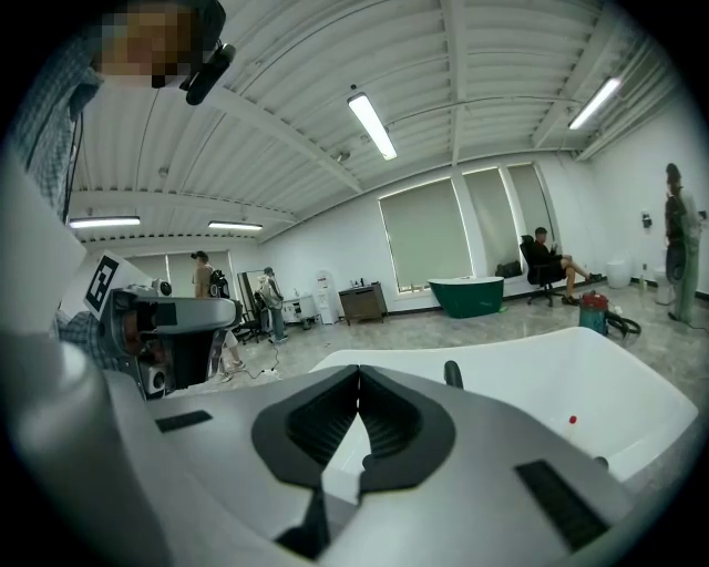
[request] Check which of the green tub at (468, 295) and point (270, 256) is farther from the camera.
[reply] point (270, 256)
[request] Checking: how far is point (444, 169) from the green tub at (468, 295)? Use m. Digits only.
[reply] 2.53
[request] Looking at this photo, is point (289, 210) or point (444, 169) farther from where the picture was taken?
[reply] point (289, 210)
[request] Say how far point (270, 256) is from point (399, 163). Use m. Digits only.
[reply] 4.56
